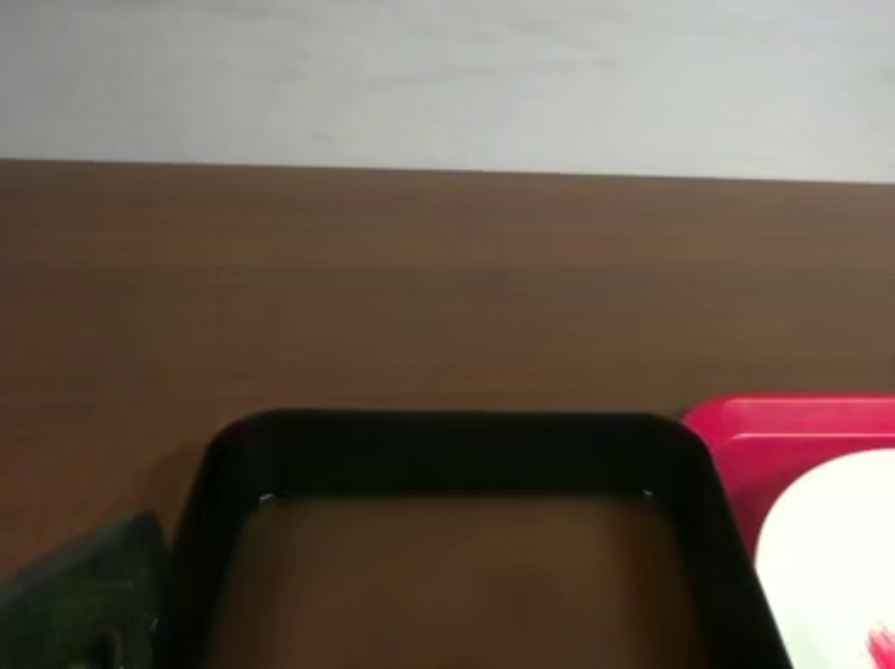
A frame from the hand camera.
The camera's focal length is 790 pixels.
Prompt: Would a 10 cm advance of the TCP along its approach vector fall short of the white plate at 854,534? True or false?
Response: True

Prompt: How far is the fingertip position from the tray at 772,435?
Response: About 30.7 cm

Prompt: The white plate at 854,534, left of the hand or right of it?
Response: Right

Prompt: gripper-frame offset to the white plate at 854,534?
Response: 12.3 cm right / 17.2 cm down / 17.5 cm forward

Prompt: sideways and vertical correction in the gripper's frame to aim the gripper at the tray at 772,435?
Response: 10.2 cm right / 16.8 cm down

